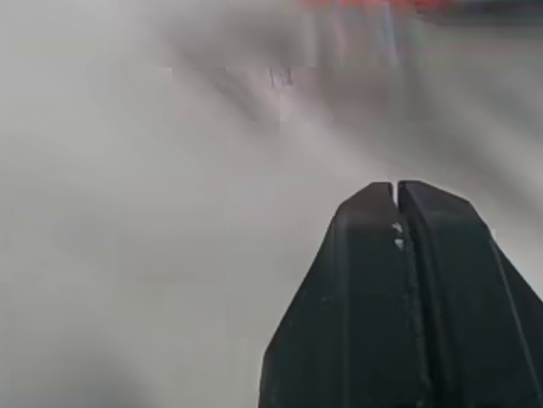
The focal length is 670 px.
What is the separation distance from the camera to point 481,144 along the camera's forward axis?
19.1 cm

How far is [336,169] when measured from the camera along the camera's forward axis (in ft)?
0.598

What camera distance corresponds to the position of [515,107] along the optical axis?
0.196 m

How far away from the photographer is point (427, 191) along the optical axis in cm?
8.6

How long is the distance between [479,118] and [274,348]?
0.486ft

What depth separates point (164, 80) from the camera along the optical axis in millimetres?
195

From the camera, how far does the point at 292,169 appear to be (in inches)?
7.12

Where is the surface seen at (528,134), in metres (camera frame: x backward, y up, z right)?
(-0.193, 0.021, 0.077)

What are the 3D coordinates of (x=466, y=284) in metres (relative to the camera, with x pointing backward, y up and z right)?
(-0.067, -0.008, 0.020)

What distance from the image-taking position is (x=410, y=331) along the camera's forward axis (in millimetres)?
63

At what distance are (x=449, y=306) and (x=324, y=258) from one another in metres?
0.015

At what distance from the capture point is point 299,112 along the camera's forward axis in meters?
0.192

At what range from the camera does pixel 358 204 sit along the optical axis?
0.083m

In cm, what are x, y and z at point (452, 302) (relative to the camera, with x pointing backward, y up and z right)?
(-6.5, -1.0, 1.8)
